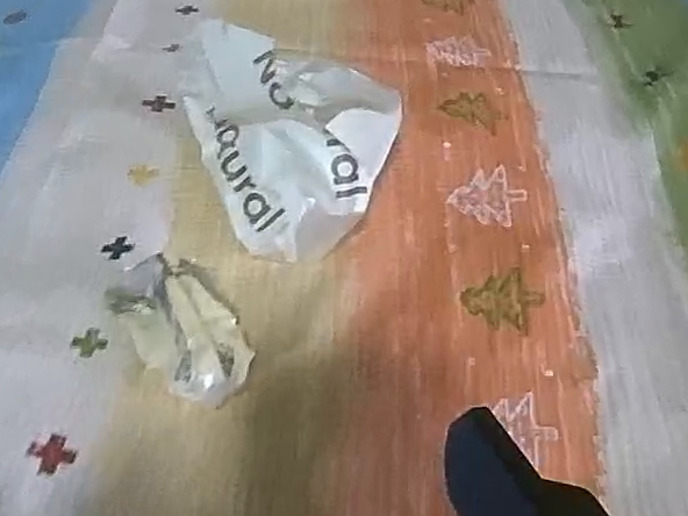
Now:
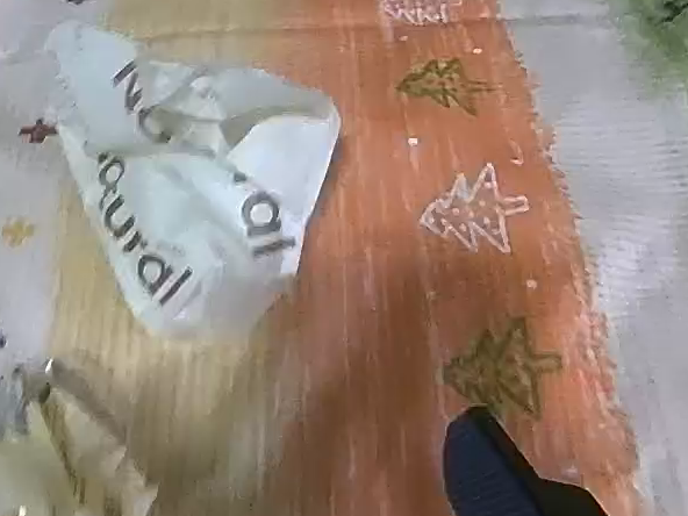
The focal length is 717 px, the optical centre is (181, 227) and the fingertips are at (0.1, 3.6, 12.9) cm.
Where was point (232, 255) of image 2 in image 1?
[319, 198]
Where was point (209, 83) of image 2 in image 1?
[313, 76]
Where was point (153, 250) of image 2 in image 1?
[258, 191]
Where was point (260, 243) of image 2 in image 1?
[342, 189]
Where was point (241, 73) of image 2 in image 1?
[340, 71]
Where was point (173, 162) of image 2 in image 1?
[284, 127]
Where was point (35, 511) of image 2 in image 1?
[162, 357]
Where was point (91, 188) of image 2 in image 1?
[209, 145]
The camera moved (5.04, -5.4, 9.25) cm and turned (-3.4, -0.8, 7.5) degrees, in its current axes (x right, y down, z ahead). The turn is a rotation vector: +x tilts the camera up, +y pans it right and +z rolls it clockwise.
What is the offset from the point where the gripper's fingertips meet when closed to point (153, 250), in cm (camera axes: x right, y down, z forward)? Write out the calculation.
Match in image 1: (258, 191)
Lens distortion: small
With the camera's turn undone = (258, 191) rotated by (3.4, 0.8, -7.5) degrees = (260, 138)
Parallax in y = 138 - 250 = -112 px
Pixels from centre = 138 - 227 = -89 px
Depth = (focal length * move down - pixels from centre * move ahead) / parallax = (717 * (-5.4) - (-89) * 9.25) / (-112) = (-3871.8 - (-823.25)) / (-112) = -3048.55 / (-112) = 27.2 cm
Right of the camera = (x - centre x) * depth / focal length = (153 - 181) * 27.2 / 717 = -1.1 cm
Down from the camera = (y - centre y) * depth / focal length = (250 - 227) * 27.2 / 717 = 0.9 cm
From the fingertips = (right, down, depth) - fingertips = (-1.1, 0.9, 27.2) - (0.1, 3.6, 12.9) = (-1.2, -2.7, 14.3) cm
Between the fingers? no
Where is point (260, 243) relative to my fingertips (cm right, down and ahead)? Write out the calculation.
Match in image 1: (342, 189)
Lens distortion: small
With the camera's turn undone = (342, 189) rotated by (3.4, 0.8, -7.5) degrees = (344, 124)
Parallax in y = 124 - 243 = -119 px
Pixels from centre = 124 - 227 = -103 px
Depth = (focal length * move down - pixels from centre * move ahead) / parallax = (717 * (-5.4) - (-103) * 9.25) / (-119) = (-3871.8 - (-952.75)) / (-119) = -2919.05 / (-119) = 24.5 cm
Right of the camera = (x - centre x) * depth / focal length = (260 - 181) * 24.5 / 717 = 2.7 cm
Down from the camera = (y - centre y) * depth / focal length = (243 - 227) * 24.5 / 717 = 0.5 cm
From the fingertips = (right, down, depth) - fingertips = (2.7, 0.5, 24.5) - (0.1, 3.6, 12.9) = (2.6, -3.1, 11.6) cm
Between the fingers? no
